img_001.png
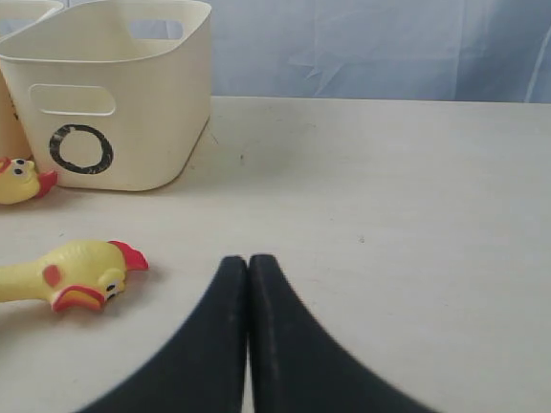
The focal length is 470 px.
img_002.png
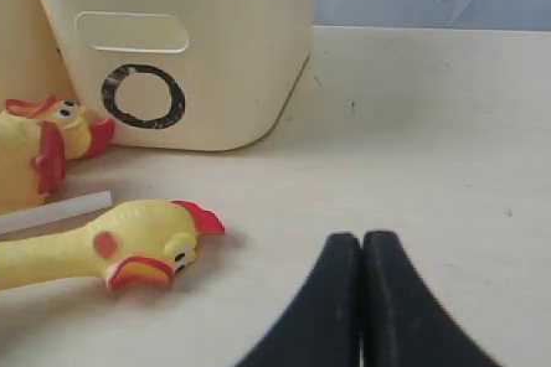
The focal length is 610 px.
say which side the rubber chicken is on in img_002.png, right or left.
left
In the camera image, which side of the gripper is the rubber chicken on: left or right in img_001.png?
left
